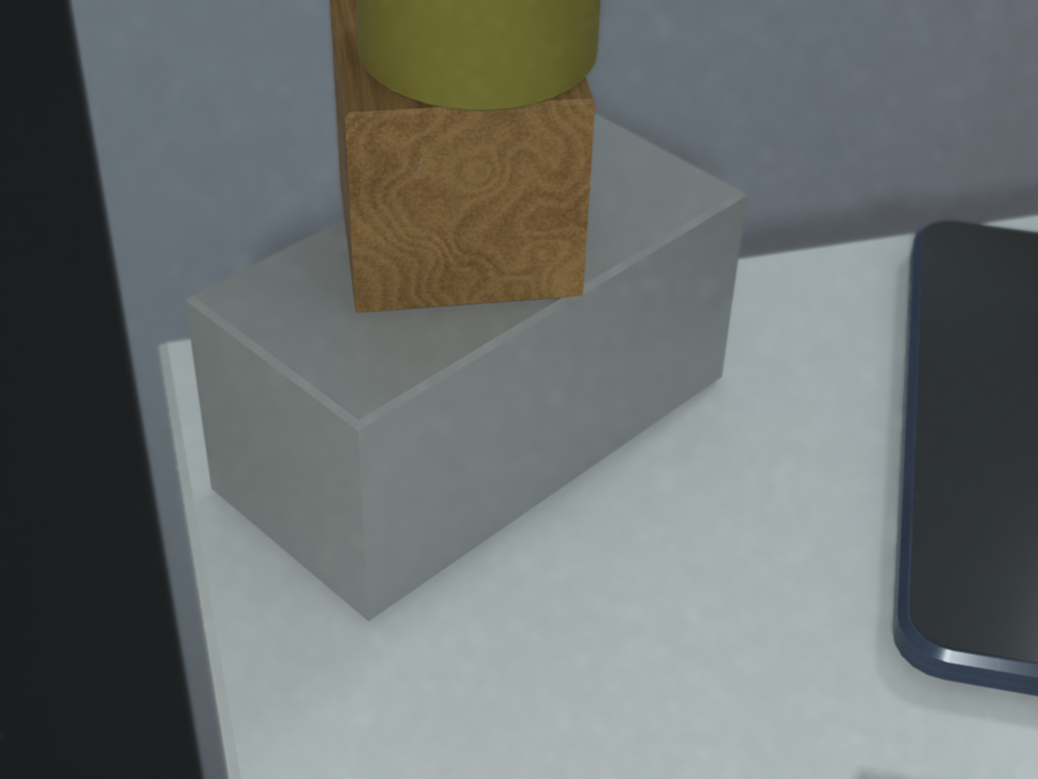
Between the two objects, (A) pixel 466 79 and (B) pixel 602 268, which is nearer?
(A) pixel 466 79

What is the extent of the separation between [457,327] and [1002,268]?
0.156m

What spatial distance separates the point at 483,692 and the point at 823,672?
0.063 meters

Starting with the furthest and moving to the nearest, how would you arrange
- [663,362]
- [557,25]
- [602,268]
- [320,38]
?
[320,38] → [663,362] → [602,268] → [557,25]

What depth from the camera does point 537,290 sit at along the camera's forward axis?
299 millimetres

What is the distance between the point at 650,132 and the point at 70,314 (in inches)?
32.10

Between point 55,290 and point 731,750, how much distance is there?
1163 mm

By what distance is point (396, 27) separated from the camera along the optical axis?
10.42 inches

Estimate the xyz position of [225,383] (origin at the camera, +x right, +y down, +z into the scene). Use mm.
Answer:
(-55, -1, 304)

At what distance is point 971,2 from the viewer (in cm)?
63.9

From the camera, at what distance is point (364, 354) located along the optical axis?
0.288m

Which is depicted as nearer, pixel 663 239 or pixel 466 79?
pixel 466 79

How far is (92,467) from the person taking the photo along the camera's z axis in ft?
3.938

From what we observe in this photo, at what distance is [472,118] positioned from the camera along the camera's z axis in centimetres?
27.3

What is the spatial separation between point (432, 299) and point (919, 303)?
13.3 cm

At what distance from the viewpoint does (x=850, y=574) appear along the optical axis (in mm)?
320

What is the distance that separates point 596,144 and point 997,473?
107 millimetres

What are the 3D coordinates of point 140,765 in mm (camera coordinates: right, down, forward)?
(-234, 232, 1003)

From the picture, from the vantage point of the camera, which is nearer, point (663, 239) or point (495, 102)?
point (495, 102)

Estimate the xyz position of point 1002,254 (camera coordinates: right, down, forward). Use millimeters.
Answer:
(116, -32, 389)

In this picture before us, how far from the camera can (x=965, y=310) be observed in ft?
1.221

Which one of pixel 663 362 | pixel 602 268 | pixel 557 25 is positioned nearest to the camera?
pixel 557 25

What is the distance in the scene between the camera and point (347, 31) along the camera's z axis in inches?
11.42
